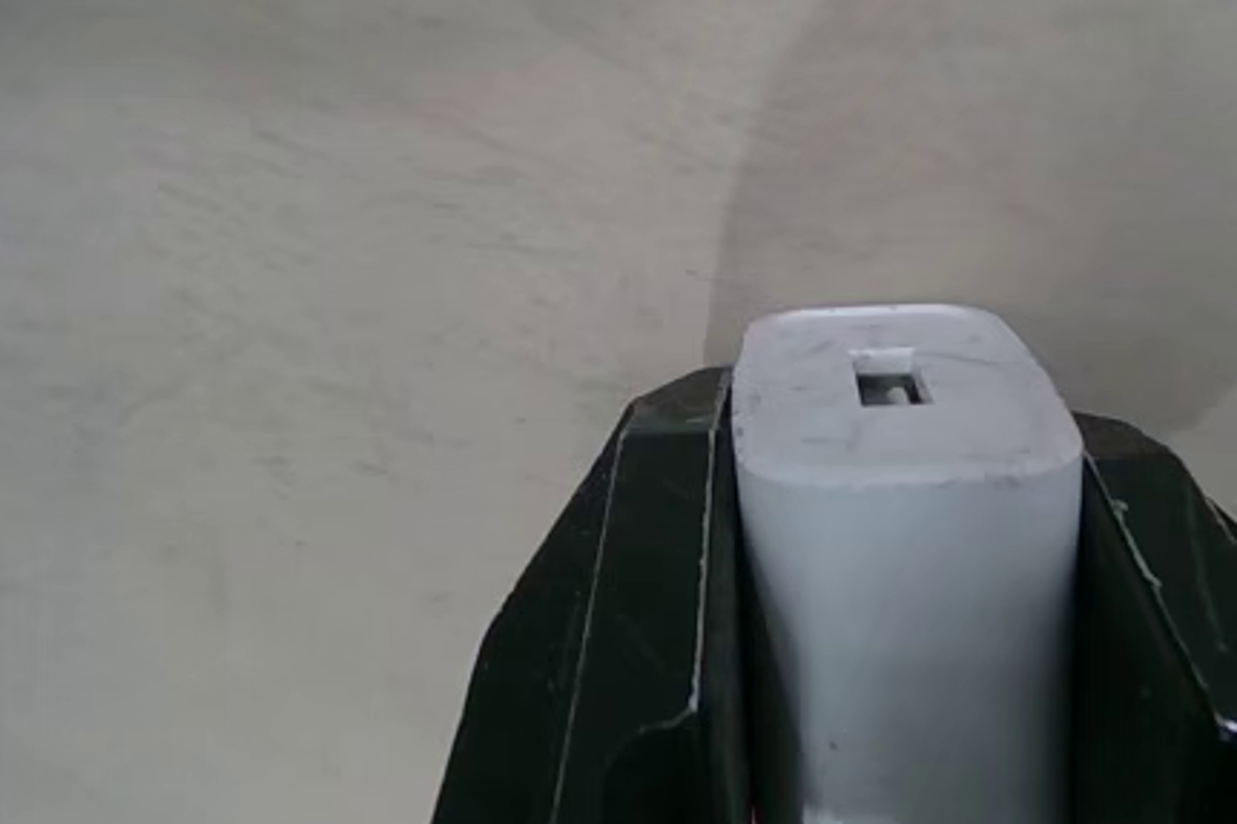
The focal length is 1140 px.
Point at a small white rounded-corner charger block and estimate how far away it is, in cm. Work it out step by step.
Location: (905, 437)
Edge pixels: (770, 638), (1066, 638)
Apparent size = 1066 − 770 = 296 px
True size ≈ 1.9 cm
Distance = focal length × true size / apparent size = 1140 × 1.9 / 296 = 7.3 cm
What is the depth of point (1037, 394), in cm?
7.9
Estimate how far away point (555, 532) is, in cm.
7.2
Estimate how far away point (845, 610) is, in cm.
7.1
